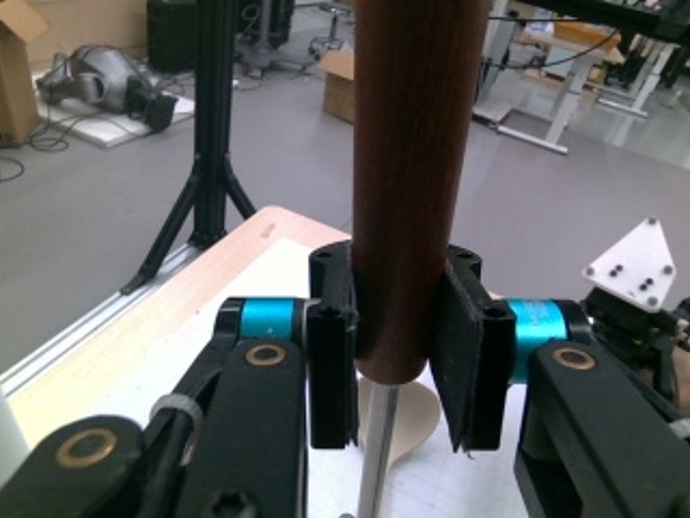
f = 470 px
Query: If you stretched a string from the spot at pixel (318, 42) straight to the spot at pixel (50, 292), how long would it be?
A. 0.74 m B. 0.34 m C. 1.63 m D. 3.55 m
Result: D
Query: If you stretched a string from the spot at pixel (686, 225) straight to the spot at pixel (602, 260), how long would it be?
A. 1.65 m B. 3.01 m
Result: B
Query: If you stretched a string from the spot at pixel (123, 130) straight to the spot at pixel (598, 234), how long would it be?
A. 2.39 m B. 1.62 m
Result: A
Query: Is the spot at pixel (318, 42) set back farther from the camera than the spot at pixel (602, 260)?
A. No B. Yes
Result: B
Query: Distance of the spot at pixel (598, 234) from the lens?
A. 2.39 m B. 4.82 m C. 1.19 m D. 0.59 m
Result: A
